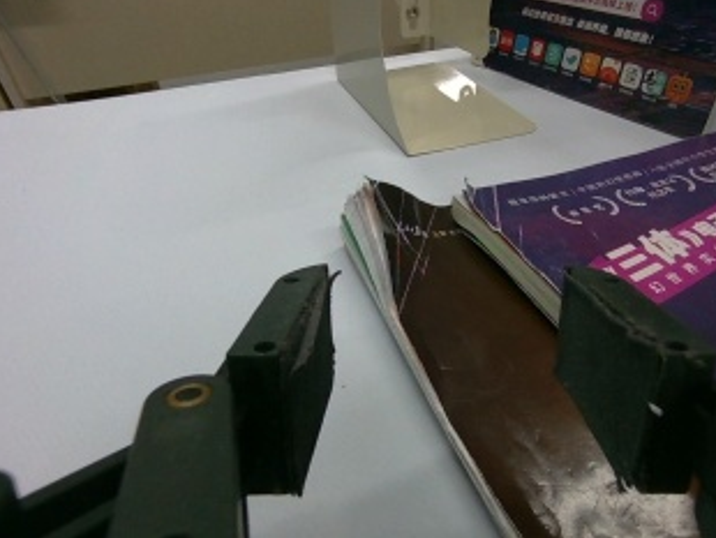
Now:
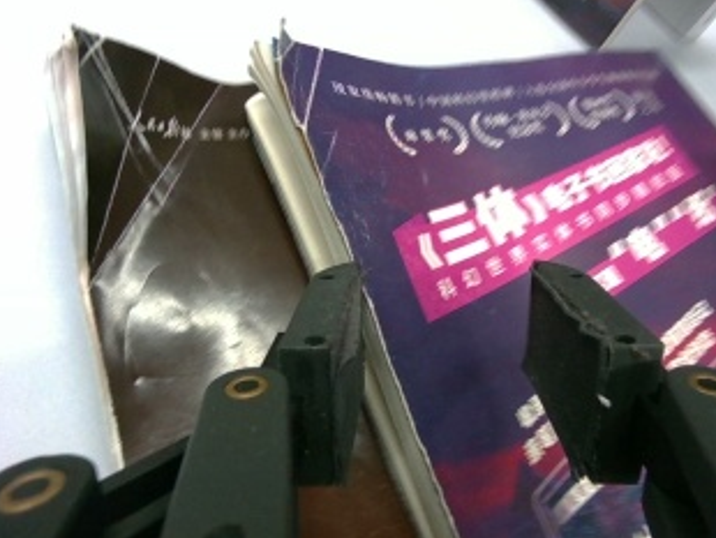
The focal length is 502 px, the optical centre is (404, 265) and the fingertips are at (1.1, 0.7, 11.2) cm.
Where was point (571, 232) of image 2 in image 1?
out of view
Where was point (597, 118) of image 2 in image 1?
out of view
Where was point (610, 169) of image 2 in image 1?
out of view
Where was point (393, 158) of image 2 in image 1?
[566, 229]
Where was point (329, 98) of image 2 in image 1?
[508, 209]
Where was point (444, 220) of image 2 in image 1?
[620, 256]
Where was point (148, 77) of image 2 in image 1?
[401, 202]
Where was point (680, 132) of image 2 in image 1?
out of view
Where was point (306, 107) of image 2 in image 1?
[496, 218]
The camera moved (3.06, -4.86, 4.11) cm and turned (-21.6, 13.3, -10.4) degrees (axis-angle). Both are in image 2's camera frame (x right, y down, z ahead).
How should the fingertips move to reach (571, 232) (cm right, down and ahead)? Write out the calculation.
Same point in image 1: out of view, so can't triangulate
Depth ≈ 14.6 cm
Right of the camera = (x − centre x) × depth / focal length = (571 − 404) × 14.6 / 502 = 4.9 cm
Down from the camera = (y − centre y) × depth / focal length = (232 − 265) × 14.6 / 502 = -1.0 cm
From the fingertips = (right, down, depth) − fingertips = (4.9, -1.0, 14.6) − (1.1, 0.7, 11.2) = (3.8, -1.7, 3.4) cm
Between the fingers? no
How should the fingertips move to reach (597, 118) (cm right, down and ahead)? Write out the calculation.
Same point in image 1: out of view, so can't triangulate
Depth ≈ 17.9 cm
Right of the camera = (x − centre x) × depth / focal length = (597 − 404) × 17.9 / 502 = 6.9 cm
Down from the camera = (y − centre y) × depth / focal length = (118 − 265) × 17.9 / 502 = -5.2 cm
From the fingertips = (right, down, depth) − fingertips = (6.9, -5.2, 17.9) − (1.1, 0.7, 11.2) = (5.8, -5.9, 6.7) cm
Between the fingers? no
